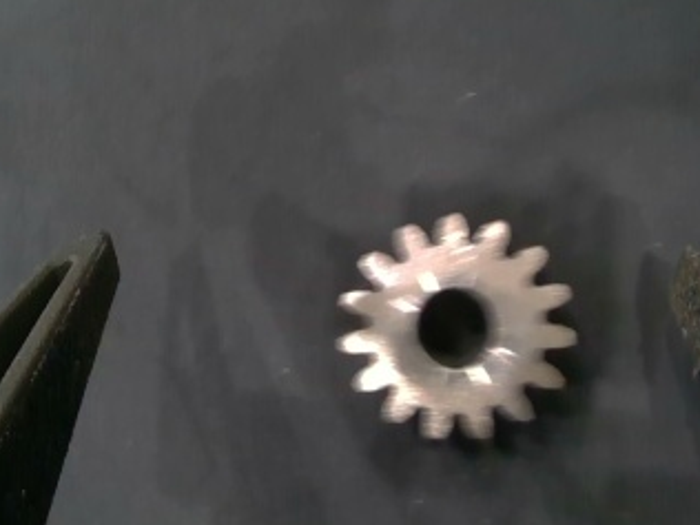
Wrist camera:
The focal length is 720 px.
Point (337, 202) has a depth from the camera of 16 centimetres.
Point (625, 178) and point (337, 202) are 6 centimetres apart.
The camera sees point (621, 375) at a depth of 16 centimetres.
